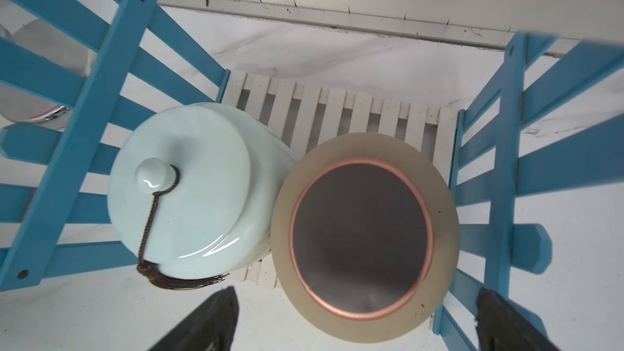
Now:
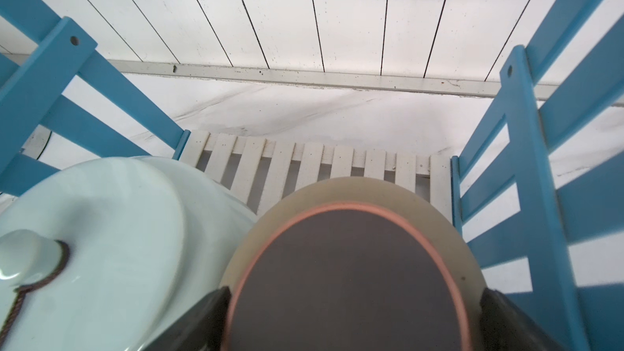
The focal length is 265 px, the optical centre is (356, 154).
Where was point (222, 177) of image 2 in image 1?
[260, 114]
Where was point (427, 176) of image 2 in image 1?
[435, 125]
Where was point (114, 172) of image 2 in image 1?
[196, 118]
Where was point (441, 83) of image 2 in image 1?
[463, 32]
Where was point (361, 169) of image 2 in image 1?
[378, 115]
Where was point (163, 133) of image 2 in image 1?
[208, 72]
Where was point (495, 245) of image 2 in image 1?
[476, 189]
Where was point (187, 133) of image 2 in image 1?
[228, 73]
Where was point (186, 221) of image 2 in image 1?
[250, 157]
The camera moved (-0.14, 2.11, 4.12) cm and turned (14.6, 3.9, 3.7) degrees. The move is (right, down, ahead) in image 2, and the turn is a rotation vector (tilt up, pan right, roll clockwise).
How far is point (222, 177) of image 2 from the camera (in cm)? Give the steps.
Match in image 1: (260, 114)
Lens distortion: small
Without the rotation = (260, 114) rotated by (-14.6, -3.9, -3.7) degrees = (239, 189)
Disparity in x = 239 - 222 = 17 px
Pixels from centre = 239 - 356 = -117 px
Depth = (focal length * move right - pixels from centre * move ahead) / disparity = (265 * (-0.14) - (-117) * 4.12) / 17 = (-37.1 - (-482.04)) / 17 = 444.94 / 17 = 26.2 cm
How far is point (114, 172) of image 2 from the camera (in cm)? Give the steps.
Match in image 1: (196, 118)
Lens distortion: small
Without the rotation = (196, 118) rotated by (-14.6, -3.9, -3.7) degrees = (170, 197)
Disparity in x = 170 - 114 = 56 px
Pixels from centre = 170 - 356 = -186 px
Depth = (focal length * move right - pixels from centre * move ahead) / disparity = (265 * (-0.14) - (-186) * 4.12) / 56 = (-37.1 - (-766.32)) / 56 = 729.22 / 56 = 13.0 cm
